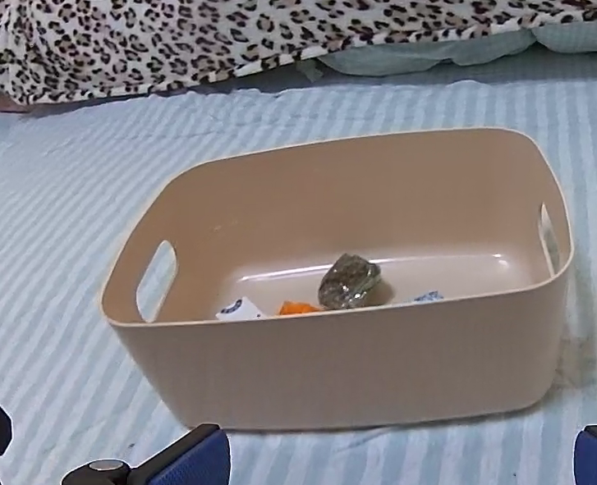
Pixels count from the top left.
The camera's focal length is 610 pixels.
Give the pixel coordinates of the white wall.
I can't spot any white wall.
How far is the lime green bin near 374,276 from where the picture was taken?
No lime green bin in view, so I can't say.
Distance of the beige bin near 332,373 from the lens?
35.0 cm.
